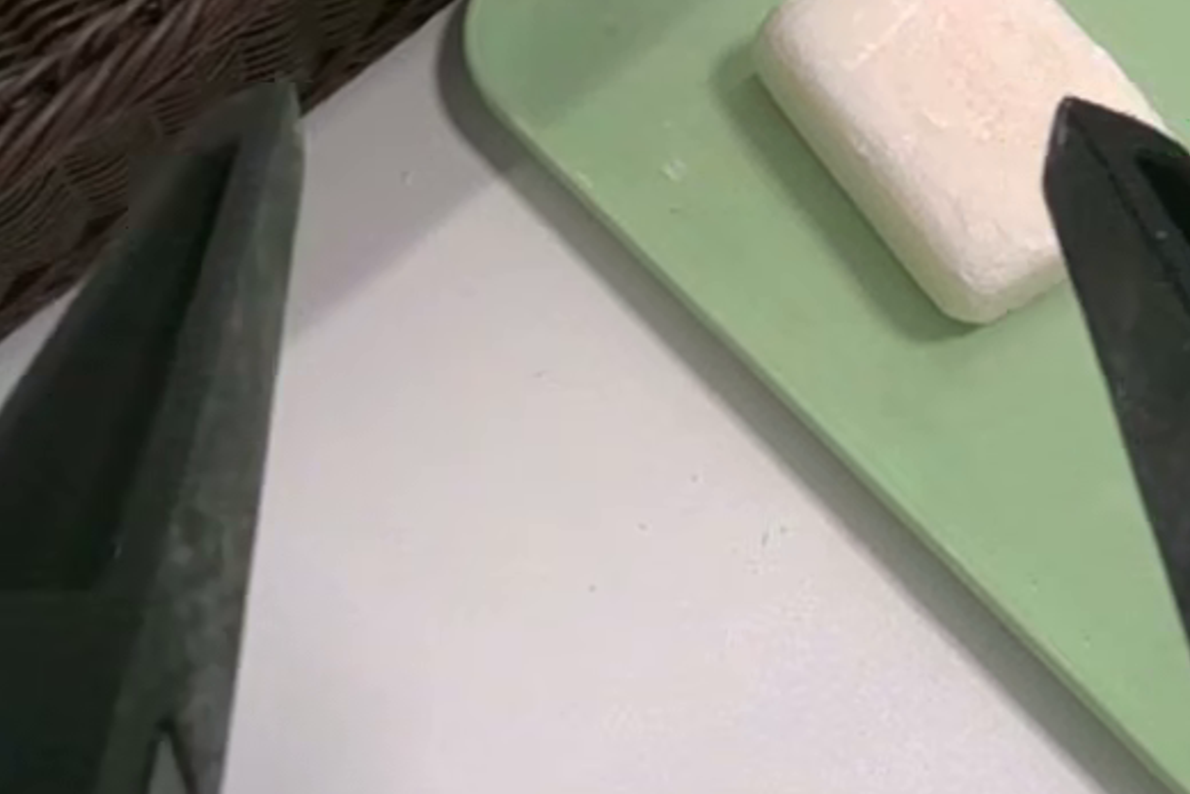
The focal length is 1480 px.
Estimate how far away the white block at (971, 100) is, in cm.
32.7
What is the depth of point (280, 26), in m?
0.311
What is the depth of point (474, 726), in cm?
29.0
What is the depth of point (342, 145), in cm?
35.9
